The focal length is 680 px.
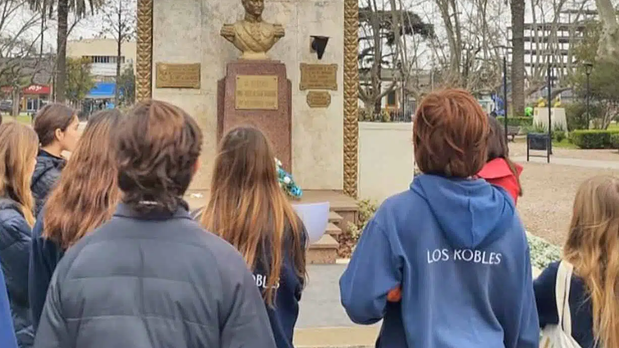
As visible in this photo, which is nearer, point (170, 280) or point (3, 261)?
point (170, 280)

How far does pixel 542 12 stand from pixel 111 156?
36.0m

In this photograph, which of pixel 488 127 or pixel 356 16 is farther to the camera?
pixel 356 16

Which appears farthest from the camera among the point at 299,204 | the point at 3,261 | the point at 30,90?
the point at 30,90

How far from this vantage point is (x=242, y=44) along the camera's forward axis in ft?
30.6

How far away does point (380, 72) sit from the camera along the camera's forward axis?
1125 inches

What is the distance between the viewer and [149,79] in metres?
9.91

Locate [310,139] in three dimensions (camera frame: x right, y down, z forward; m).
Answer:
(0.01, -0.52, 10.14)

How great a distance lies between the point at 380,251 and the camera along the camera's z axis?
2.19 meters

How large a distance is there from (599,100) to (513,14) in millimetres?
13289

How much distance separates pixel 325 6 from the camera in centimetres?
1015

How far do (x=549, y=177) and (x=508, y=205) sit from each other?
18140 millimetres

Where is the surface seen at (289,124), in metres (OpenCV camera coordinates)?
(-0.28, -0.70, 9.57)

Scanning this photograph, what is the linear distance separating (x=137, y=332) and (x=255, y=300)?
0.31 metres

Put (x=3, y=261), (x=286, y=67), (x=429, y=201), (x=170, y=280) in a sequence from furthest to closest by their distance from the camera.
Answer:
(x=286, y=67) → (x=3, y=261) → (x=429, y=201) → (x=170, y=280)

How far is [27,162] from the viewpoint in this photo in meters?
2.86

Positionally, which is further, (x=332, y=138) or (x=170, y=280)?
(x=332, y=138)

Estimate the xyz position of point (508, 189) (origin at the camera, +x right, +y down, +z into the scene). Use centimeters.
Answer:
(99, 8, 349)

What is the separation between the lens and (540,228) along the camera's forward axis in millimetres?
11597

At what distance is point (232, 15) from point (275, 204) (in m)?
8.00

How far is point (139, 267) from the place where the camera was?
5.56 ft

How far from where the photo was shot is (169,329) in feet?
5.53

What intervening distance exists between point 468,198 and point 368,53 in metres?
29.9
